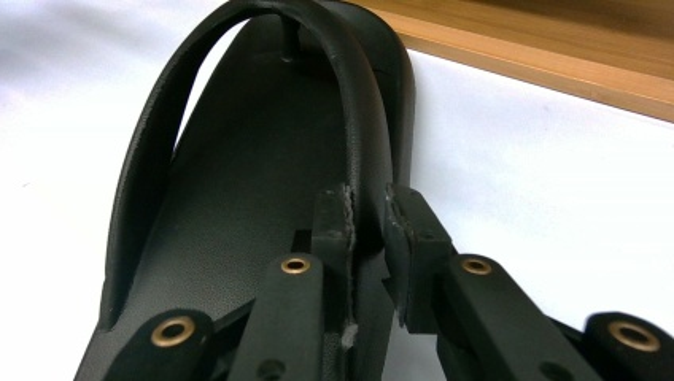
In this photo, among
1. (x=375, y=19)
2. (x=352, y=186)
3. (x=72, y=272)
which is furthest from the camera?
(x=375, y=19)

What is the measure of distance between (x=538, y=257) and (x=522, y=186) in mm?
36

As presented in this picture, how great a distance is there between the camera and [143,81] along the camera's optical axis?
23.2cm

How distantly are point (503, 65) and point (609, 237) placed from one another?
0.362 ft

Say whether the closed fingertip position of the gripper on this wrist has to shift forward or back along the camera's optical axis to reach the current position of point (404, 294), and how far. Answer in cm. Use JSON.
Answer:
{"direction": "back", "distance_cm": 3.6}

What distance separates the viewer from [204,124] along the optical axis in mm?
191

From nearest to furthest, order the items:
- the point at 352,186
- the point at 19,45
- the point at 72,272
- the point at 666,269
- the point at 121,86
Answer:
the point at 352,186 < the point at 666,269 < the point at 72,272 < the point at 121,86 < the point at 19,45

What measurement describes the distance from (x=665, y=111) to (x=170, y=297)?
0.793ft

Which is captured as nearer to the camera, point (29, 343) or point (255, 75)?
point (29, 343)

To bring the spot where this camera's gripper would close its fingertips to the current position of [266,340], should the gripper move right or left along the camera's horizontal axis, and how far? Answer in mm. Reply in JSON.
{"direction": "left", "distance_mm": 19}

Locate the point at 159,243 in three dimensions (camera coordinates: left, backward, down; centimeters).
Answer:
(8.0, -15.6, 2.4)

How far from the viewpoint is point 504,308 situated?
57 mm

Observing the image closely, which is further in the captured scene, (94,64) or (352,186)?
(94,64)

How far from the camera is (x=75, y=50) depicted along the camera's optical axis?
0.868ft

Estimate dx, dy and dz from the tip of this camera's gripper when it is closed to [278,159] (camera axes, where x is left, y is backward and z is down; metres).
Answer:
(0.037, -0.060, -0.022)

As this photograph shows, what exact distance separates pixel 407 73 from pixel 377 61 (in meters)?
0.018

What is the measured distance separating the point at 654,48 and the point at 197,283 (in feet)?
0.889

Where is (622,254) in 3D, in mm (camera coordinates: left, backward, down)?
(-113, -136, 26)

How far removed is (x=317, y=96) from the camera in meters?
0.192

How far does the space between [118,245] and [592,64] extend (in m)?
0.255

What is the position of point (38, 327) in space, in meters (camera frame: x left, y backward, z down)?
(0.122, -0.141, 0.057)

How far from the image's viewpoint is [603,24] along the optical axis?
0.215 m

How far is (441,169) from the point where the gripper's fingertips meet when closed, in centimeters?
7.2

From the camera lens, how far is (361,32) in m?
0.205

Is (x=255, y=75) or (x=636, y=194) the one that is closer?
(x=636, y=194)

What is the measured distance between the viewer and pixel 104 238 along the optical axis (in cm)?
16.3

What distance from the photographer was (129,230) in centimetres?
15.4
